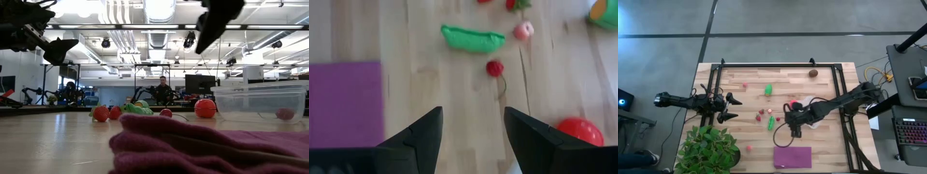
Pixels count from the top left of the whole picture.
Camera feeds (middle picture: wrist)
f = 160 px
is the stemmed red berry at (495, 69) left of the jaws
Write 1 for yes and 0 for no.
0

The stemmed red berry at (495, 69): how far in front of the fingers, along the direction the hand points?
5.1in along the approach axis.

